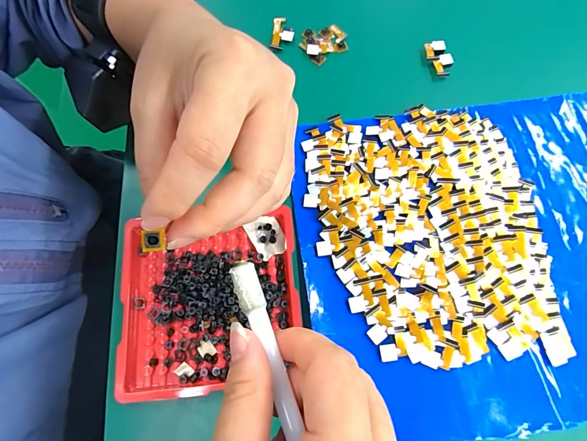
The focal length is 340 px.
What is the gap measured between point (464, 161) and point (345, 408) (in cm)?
18.0

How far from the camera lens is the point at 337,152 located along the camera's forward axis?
0.221 m

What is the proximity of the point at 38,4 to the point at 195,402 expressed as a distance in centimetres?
25.6

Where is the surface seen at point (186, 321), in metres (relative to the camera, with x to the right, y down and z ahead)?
(-0.061, 0.057, 0.194)

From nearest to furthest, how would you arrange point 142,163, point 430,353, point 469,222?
point 142,163 → point 430,353 → point 469,222

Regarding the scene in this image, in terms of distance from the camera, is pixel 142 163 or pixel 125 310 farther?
pixel 125 310

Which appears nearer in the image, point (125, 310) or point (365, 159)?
point (125, 310)

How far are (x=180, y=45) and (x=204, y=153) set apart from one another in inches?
2.12

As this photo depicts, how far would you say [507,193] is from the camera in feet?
0.694

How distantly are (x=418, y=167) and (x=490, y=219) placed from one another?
53 millimetres

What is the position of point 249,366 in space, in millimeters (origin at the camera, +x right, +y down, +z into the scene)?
(-16, 54, 126)

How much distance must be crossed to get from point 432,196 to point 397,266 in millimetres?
51

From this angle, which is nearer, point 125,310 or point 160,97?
point 160,97

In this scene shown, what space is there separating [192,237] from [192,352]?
87mm

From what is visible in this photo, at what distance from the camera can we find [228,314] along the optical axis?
19.1 cm

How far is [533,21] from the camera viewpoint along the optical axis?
350 millimetres

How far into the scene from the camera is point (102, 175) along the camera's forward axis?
32.2cm

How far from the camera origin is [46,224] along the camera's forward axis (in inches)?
7.98

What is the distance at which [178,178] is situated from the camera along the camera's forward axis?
0.375ft

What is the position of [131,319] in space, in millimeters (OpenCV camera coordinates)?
(-93, 56, 195)

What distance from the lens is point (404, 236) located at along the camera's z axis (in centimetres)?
20.6

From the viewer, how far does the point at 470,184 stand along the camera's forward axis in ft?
0.706

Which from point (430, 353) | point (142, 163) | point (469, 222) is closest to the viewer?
point (142, 163)
